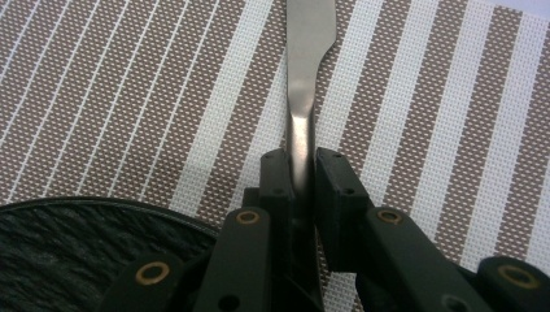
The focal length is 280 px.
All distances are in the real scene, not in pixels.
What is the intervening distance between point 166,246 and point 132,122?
0.184ft

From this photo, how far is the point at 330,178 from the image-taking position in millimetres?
77

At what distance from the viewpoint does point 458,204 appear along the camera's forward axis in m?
0.11

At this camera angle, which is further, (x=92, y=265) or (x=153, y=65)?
(x=153, y=65)

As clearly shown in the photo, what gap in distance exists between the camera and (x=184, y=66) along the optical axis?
119 millimetres

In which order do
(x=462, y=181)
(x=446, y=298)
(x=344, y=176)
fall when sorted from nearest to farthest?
(x=446, y=298), (x=344, y=176), (x=462, y=181)

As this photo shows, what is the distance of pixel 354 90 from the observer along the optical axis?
116mm

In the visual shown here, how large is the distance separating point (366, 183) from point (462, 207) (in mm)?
38

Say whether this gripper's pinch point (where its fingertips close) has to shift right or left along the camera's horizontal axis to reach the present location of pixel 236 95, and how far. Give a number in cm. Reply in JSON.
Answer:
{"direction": "left", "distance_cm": 2.4}

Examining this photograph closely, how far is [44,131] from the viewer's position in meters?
0.12

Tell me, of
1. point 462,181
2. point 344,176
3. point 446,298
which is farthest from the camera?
point 462,181

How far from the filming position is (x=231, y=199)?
4.39 inches

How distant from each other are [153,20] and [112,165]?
65 millimetres

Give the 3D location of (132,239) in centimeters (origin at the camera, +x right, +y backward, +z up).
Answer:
(-4.5, -9.0, -2.7)

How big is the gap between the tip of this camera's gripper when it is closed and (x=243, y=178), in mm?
21

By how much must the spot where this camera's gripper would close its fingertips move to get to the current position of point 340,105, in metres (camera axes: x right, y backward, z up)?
(0.018, -0.003, 0.027)

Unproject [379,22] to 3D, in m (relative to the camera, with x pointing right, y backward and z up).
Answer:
(0.044, -0.119, 0.056)

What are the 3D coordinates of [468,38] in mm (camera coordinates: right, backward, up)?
(81, -117, 49)

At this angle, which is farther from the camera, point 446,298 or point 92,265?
point 92,265

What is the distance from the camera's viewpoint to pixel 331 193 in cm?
7.5

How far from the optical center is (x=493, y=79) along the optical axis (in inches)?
4.51

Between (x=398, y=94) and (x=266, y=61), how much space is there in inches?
2.21

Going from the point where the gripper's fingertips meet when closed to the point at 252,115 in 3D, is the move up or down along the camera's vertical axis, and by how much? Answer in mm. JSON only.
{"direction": "up", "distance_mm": 23}

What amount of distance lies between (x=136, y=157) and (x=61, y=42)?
62 millimetres

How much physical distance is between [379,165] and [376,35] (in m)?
0.06

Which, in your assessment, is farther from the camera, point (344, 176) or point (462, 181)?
point (462, 181)

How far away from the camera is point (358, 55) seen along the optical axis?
11.7 centimetres
